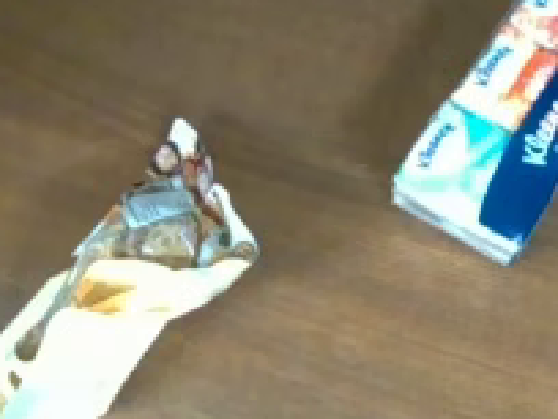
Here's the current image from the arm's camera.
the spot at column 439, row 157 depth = 46.0cm.
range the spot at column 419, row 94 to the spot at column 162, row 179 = 16.1cm.
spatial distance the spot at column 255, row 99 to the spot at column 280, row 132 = 2.7cm.
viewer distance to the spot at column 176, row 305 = 47.8cm.
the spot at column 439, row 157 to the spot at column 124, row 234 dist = 16.8cm.
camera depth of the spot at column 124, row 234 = 46.4cm.
